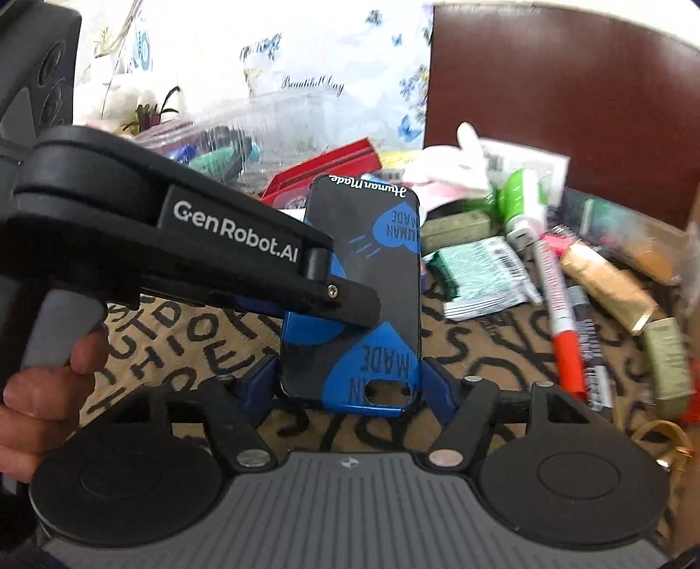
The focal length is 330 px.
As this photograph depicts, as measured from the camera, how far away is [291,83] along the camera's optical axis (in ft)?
1.650

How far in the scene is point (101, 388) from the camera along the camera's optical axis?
0.545 ft

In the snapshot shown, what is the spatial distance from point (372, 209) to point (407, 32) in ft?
1.098

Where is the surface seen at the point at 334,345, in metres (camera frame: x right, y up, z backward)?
(-0.007, -0.022, -0.126)

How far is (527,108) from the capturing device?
272mm

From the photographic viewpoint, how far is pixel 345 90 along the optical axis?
16.99 inches

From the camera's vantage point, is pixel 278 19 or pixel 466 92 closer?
pixel 466 92

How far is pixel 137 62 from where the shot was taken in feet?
3.452

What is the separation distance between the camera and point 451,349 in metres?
0.184

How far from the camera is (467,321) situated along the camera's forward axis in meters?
0.199

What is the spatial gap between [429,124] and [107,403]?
437 millimetres

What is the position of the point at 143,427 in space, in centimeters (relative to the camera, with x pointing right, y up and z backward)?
(-4.8, -3.2, -5.9)

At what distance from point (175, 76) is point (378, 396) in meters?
1.253

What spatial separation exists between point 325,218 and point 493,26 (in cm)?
31.6

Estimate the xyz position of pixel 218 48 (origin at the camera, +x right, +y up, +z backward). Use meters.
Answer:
(-0.344, 0.621, -0.618)

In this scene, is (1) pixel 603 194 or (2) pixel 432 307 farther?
(1) pixel 603 194

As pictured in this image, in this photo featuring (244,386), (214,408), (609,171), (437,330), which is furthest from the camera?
(609,171)

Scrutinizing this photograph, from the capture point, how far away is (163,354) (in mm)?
193

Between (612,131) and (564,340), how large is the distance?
234 mm

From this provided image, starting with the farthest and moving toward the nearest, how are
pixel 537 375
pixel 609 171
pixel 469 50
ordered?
pixel 469 50
pixel 609 171
pixel 537 375

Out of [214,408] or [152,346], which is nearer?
[214,408]

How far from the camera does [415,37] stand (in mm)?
311

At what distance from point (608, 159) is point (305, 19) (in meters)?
0.509
